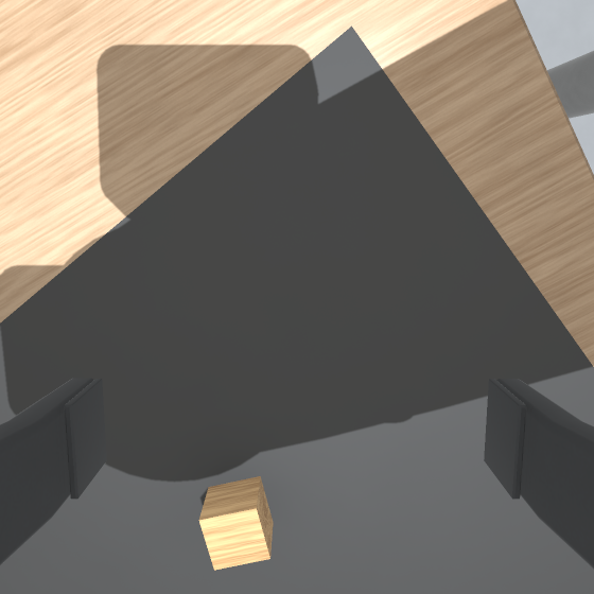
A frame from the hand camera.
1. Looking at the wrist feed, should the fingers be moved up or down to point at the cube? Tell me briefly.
Down, toward the cube.
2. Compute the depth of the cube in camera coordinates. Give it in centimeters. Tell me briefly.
Approximately 25.6 cm.
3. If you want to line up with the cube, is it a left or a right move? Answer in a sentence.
I'm going with left.
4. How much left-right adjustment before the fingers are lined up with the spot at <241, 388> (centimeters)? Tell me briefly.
About 2.7 cm to the left, I think.
